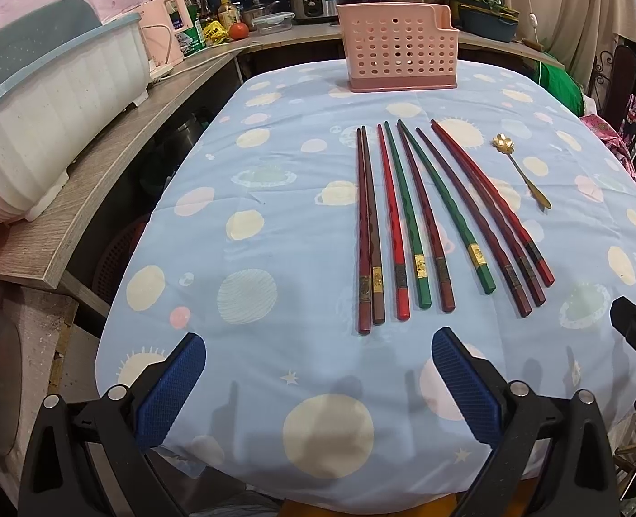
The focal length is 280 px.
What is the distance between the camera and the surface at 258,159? Around 29.8 centimetres.
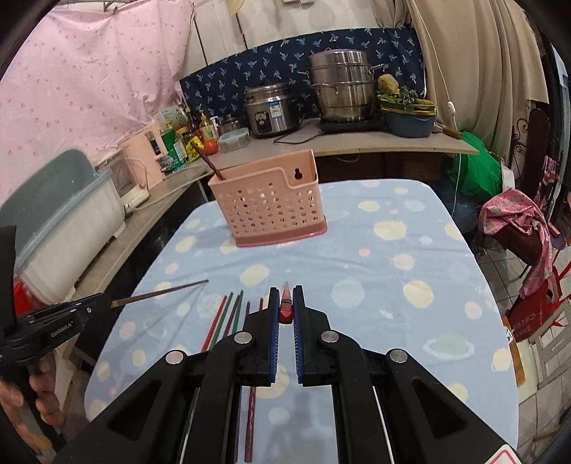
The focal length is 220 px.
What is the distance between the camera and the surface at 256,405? Around 20.5 centimetres.
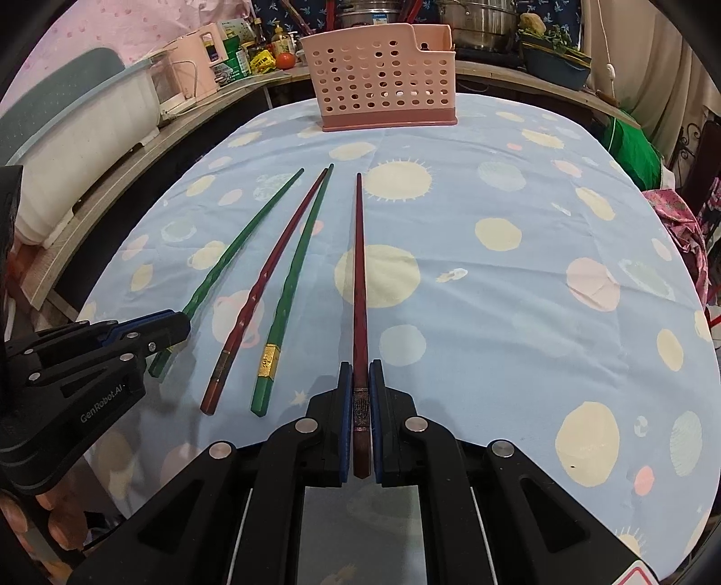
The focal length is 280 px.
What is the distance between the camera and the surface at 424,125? Around 29.9 centimetres.
